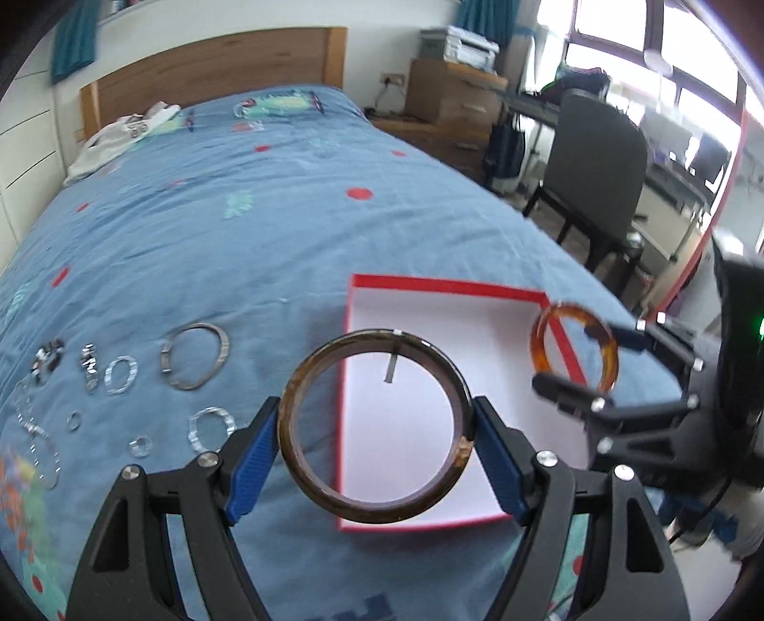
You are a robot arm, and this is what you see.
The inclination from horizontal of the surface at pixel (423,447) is 4°.
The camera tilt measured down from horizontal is 47°.
